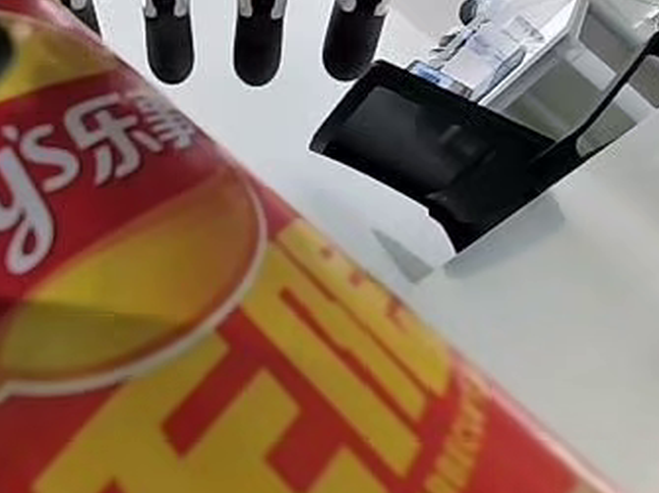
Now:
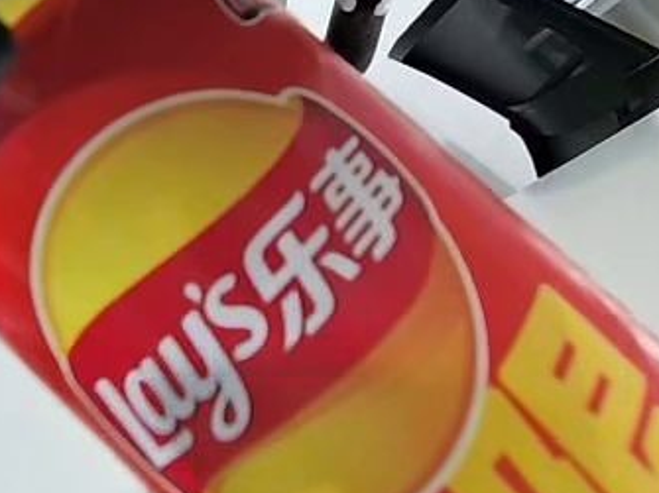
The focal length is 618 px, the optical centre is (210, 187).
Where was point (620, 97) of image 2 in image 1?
[525, 183]
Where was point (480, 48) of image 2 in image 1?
[394, 140]
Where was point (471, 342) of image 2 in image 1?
moved
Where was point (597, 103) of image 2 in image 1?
[505, 190]
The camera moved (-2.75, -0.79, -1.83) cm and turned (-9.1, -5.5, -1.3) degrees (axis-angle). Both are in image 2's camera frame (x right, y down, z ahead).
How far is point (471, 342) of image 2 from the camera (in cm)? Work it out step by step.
Match in image 1: it moved, so can't triangulate
Depth by eye ≈ 8.0 cm
